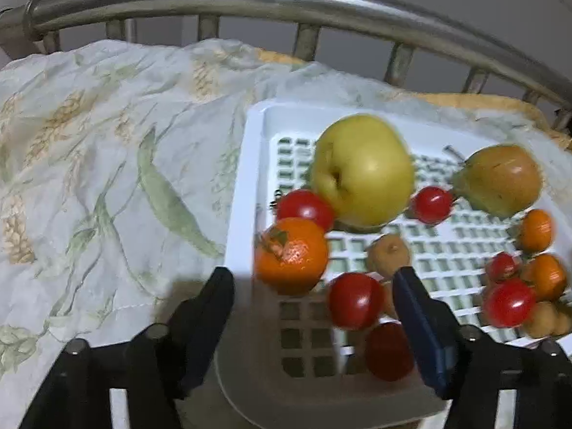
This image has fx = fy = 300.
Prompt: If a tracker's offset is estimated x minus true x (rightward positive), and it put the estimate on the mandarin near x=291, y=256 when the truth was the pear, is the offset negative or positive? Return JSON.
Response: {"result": "negative"}

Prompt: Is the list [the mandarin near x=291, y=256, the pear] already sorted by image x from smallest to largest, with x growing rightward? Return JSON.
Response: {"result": "yes"}

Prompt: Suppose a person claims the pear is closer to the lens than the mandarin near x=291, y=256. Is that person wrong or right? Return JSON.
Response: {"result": "wrong"}

